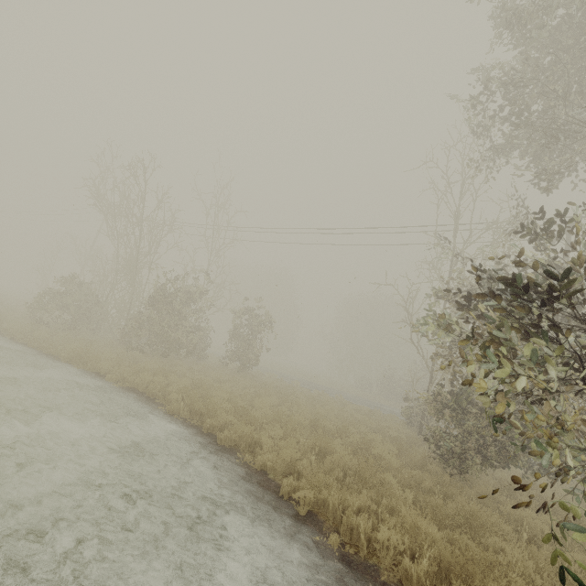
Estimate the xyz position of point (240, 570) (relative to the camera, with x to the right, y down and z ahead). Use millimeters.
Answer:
(-689, 3636, 3834)

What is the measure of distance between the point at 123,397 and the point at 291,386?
1177 cm

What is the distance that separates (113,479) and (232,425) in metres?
3.84

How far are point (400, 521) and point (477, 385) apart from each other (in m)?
3.39

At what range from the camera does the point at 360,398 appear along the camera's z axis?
2539 cm

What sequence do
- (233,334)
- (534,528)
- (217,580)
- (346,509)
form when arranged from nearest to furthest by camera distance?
(217,580), (346,509), (534,528), (233,334)

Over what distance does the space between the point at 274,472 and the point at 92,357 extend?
9438 millimetres

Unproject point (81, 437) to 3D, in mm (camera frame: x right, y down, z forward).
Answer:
(-4648, 3176, 6453)

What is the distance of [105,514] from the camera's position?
436cm

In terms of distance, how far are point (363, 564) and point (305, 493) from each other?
1.31m

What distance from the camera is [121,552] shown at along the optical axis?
3.78 m

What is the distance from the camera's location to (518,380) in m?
3.36

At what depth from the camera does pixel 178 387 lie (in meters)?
10.6

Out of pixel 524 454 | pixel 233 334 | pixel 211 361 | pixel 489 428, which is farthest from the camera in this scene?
pixel 211 361

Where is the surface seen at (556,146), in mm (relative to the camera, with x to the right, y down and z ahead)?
(8739, -4848, 9727)

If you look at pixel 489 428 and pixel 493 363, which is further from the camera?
pixel 489 428

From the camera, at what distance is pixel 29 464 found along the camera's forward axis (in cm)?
515

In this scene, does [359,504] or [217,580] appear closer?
[217,580]

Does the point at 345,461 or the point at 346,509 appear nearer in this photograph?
the point at 346,509

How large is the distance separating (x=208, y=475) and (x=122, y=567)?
2.46m
